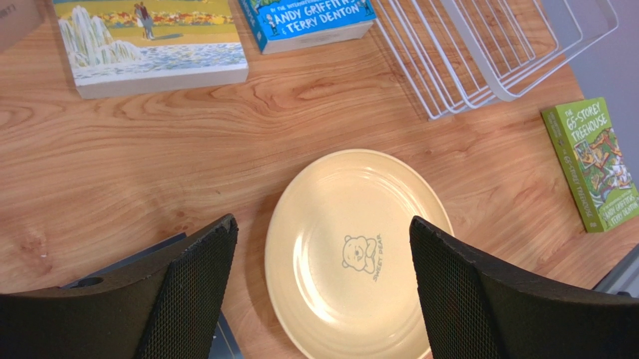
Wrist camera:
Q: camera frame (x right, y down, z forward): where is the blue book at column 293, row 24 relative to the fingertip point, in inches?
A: [-1.1, -6.8, 6.5]
